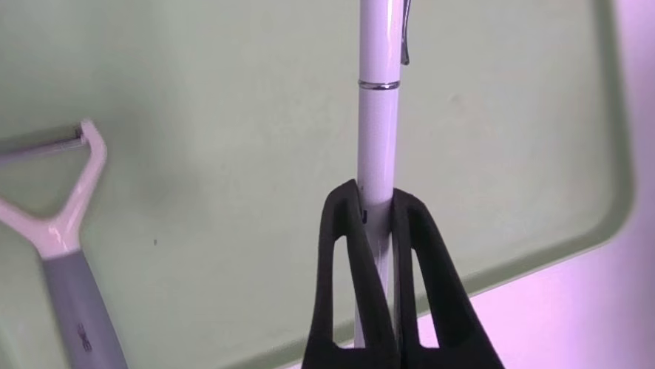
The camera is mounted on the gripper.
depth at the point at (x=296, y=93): 25.6 centimeters
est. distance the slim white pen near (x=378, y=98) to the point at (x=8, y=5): 20.8 centimeters
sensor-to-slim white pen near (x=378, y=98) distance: 10.0 centimeters
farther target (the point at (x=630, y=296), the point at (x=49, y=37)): the point at (x=630, y=296)
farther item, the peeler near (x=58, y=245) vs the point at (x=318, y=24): the point at (x=318, y=24)
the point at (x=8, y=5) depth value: 22.3 centimeters
